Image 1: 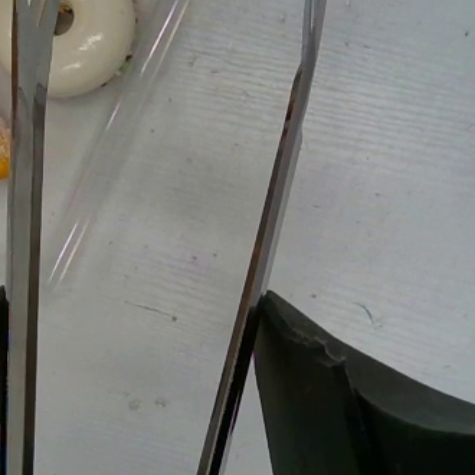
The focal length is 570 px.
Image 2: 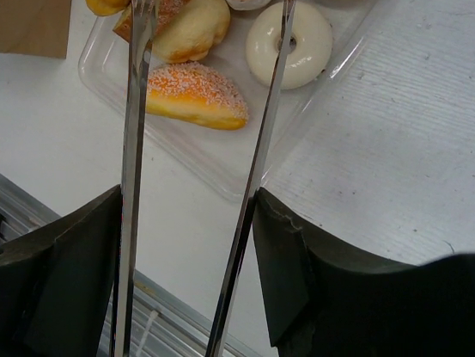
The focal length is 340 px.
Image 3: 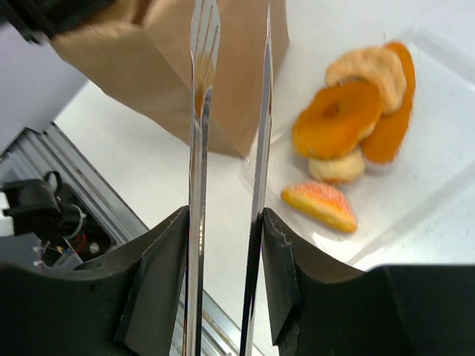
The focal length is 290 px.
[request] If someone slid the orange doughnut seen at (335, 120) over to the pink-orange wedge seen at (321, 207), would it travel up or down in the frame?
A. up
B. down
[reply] B.
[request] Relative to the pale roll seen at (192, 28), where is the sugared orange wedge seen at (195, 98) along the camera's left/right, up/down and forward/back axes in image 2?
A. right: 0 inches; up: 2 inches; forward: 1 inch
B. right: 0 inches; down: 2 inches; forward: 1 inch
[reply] B.
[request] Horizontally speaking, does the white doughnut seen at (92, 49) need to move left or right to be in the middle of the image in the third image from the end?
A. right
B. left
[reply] A.
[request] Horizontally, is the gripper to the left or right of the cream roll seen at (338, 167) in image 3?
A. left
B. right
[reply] A.
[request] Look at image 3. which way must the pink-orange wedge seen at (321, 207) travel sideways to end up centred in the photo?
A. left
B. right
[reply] A.
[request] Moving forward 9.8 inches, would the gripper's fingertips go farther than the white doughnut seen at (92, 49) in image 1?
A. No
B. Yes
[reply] B.
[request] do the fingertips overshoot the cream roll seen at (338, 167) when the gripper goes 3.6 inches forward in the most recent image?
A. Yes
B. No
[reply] B.
